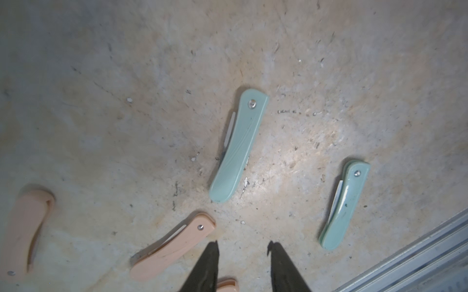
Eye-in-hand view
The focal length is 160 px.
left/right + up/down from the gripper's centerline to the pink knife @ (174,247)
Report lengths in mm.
Left by 63 mm, down by 60 mm.
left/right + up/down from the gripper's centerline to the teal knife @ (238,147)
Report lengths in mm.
Left by 1 mm, up by 30 mm.
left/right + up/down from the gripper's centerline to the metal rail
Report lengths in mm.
Right by 226 mm, down by 112 mm.
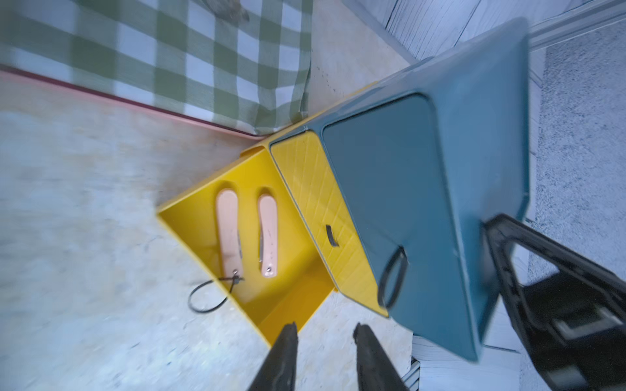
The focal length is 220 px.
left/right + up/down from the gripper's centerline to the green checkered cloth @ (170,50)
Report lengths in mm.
Left by 137 mm, up by 117 mm.
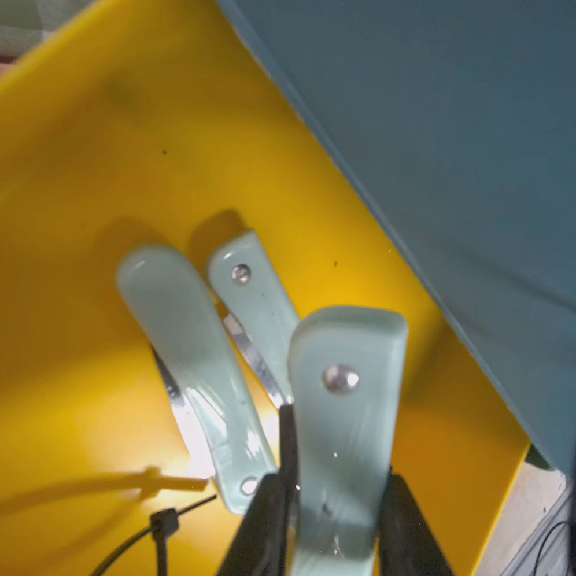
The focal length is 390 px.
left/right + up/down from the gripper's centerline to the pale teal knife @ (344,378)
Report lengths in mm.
Right by 4 mm, up by 37 mm.
